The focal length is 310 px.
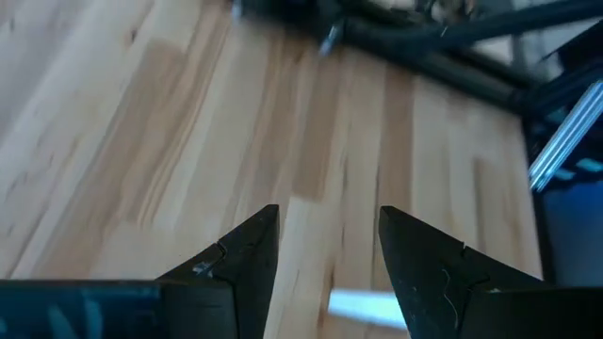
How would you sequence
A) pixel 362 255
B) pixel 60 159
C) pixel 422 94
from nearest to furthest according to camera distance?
pixel 60 159, pixel 362 255, pixel 422 94

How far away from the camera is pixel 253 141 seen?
294mm

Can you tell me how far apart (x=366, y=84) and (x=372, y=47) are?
0.048 m

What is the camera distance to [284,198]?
28.5 centimetres

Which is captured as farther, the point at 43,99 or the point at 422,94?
the point at 422,94

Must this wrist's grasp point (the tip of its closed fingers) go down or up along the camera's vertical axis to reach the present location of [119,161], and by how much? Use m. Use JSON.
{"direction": "up", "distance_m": 0.028}

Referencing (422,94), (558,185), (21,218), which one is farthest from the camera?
(558,185)

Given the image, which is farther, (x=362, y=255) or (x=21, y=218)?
(x=362, y=255)

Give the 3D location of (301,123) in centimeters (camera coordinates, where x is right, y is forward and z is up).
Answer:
(-0.3, 31.9, 5.0)

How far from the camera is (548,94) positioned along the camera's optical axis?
1.293 feet

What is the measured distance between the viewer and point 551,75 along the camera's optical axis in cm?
41.6

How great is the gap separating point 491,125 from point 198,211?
39.1 centimetres

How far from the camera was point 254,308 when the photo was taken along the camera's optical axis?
2.97 inches

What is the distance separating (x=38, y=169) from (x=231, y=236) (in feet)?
0.765

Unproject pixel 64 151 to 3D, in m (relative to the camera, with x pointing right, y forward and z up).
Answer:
(-0.188, 0.237, 0.016)

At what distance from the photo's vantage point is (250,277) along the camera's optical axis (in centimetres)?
7.1

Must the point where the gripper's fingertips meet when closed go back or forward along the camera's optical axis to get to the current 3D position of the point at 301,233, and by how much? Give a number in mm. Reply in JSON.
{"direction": "forward", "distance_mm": 169}

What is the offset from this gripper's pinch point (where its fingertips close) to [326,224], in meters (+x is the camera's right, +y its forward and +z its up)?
(0.012, 0.180, -0.031)

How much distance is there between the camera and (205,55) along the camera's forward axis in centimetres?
31.0

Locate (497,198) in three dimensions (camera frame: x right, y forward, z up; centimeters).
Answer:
(23.8, 37.1, -3.2)

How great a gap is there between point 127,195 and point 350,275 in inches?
7.96

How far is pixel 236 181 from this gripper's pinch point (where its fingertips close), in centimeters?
18.0

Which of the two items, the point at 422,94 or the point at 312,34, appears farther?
the point at 422,94

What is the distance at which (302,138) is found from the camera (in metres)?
0.314

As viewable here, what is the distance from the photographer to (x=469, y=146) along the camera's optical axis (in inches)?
15.21

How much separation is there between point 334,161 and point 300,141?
4.1 cm

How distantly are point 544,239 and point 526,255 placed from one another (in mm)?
42
